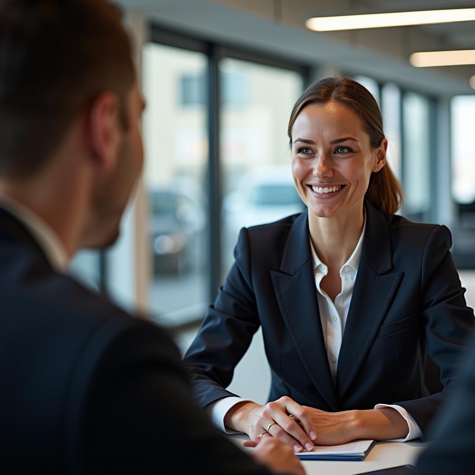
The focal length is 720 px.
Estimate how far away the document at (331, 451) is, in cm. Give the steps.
Edge pixels: (296, 454), (372, 447)
True span ≈ 17.0 cm
Span in pixels = sqrt((372 - 296)^2 + (454 - 447)^2) = 76 px
Depth = focal length * true span / span in pixels = 720 * 17.0 / 76 = 161.1 cm
